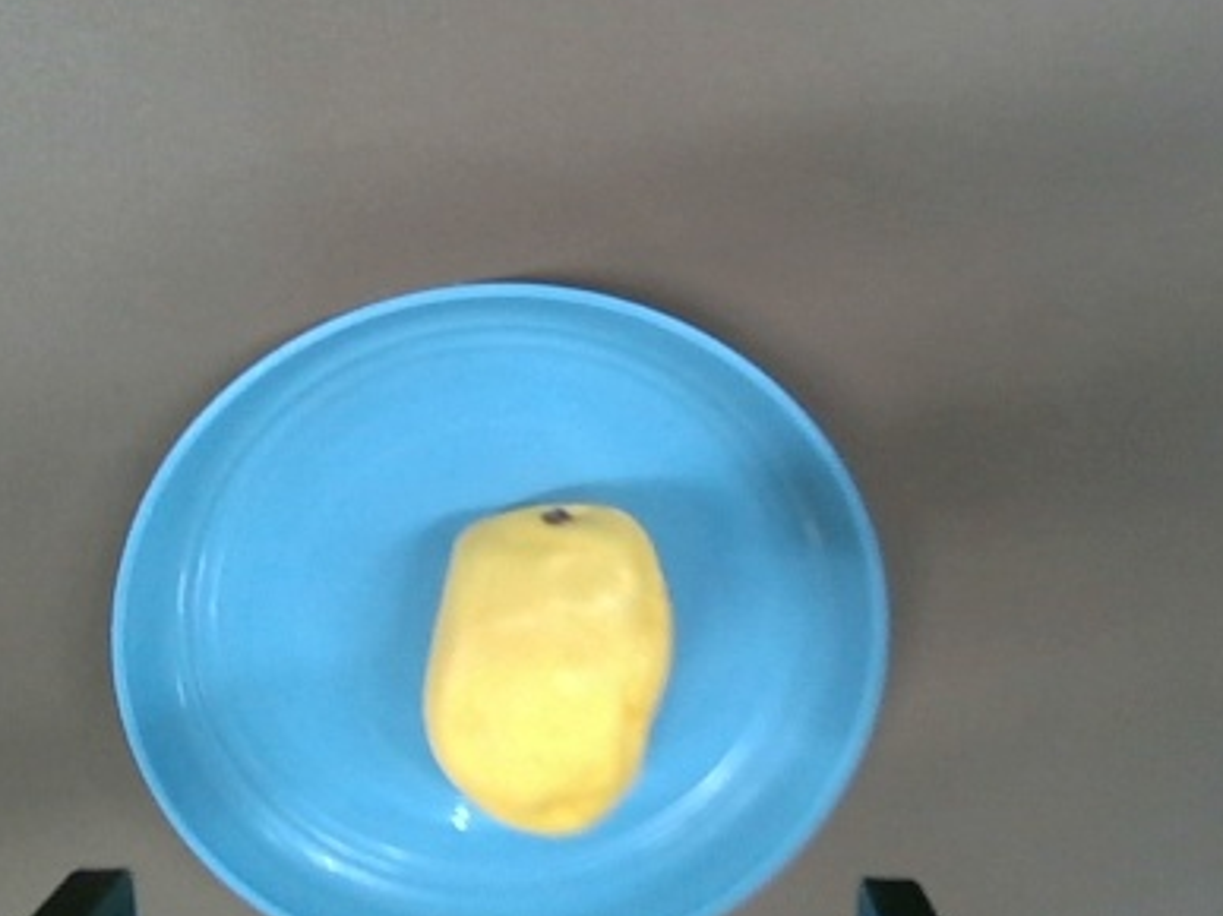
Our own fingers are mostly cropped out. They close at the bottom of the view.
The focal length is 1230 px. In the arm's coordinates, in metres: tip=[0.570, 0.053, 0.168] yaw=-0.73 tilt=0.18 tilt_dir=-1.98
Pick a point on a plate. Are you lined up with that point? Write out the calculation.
Plate: pixel (251, 614)
Spot straight below the gripper: (505, 558)
Gap right in the image: about -0.068 m
Gap up in the image: about -0.026 m
Image right, in the arm's axes = (cos(yaw), sin(yaw)) = (cos(-0.73), sin(-0.73)) = (0.745, -0.667)
Image up, in the arm's axes = (-sin(yaw), cos(yaw)) = (0.667, 0.745)
Move = gap right * image right + gap up * image up = -0.068 * (0.745, -0.667) + (-0.026) * (0.667, 0.745) = (-0.068, 0.026) m
New position = tip + move = (0.570, 0.053) + (-0.068, 0.026) = (0.502, 0.079) m
Distance to move = sqrt((-0.068)^2 + 0.026^2) = 0.073 m
Lined up (within 0.02 m)? 0.073 >= 0.02, so no
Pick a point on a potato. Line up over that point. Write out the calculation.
Potato: pixel (554, 668)
Spot straight below the gripper: (505, 558)
Gap right in the image: about 0.010 m
Gap up in the image: about -0.025 m
Image right, in the arm's axes = (cos(yaw), sin(yaw)) = (cos(-0.73), sin(-0.73)) = (0.745, -0.667)
Image up, in the arm's axes = (-sin(yaw), cos(yaw)) = (0.667, 0.745)
Move = gap right * image right + gap up * image up = 0.010 * (0.745, -0.667) + (-0.025) * (0.667, 0.745) = (-0.009, -0.025) m
New position = tip + move = (0.570, 0.053) + (-0.009, -0.025) = (0.561, 0.028) m
Distance to move = sqrt((-0.009)^2 + (-0.025)^2) = 0.027 m
Lined up before moving (within 0.02 m)? 0.027 >= 0.02, so no
